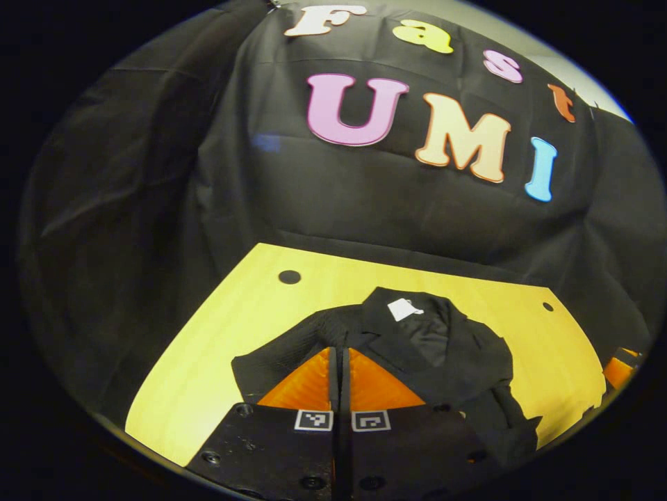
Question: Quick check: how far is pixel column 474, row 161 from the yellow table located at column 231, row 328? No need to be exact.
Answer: 830 mm

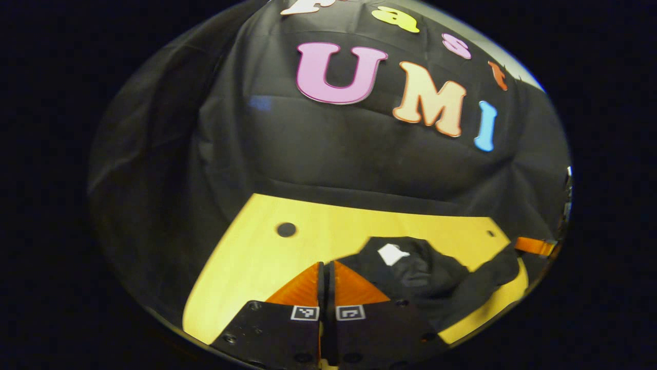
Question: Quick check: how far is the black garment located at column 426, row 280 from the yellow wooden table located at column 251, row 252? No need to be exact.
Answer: 379 mm

